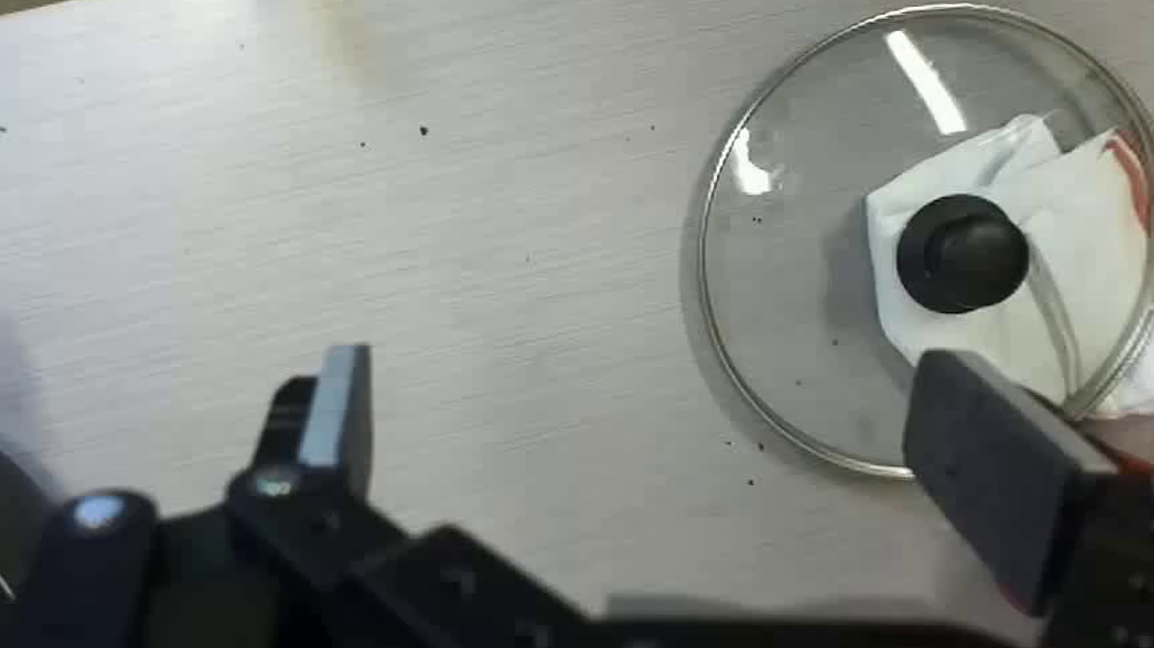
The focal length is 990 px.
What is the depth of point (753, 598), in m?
0.567
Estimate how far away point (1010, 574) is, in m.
0.130
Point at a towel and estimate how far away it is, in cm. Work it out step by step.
Pixel: (1069, 191)
Edges: (868, 222), (1144, 279)
Size in pixels = sqrt((1144 - 868)^2 + (279 - 222)^2) = 282 px
True size: about 15.8 cm
Distance from the camera = focal length * true size / size in pixels = 990 * 15.8 / 282 = 55.5 cm
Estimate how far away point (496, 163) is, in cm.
51.1
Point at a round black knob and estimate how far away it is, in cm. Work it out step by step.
Pixel: (962, 241)
Edges: (962, 195), (962, 312)
Size in pixels = 312 - 195 = 117 px
True size: about 6.0 cm
Distance from the camera = focal length * true size / size in pixels = 990 * 6.0 / 117 = 50.8 cm
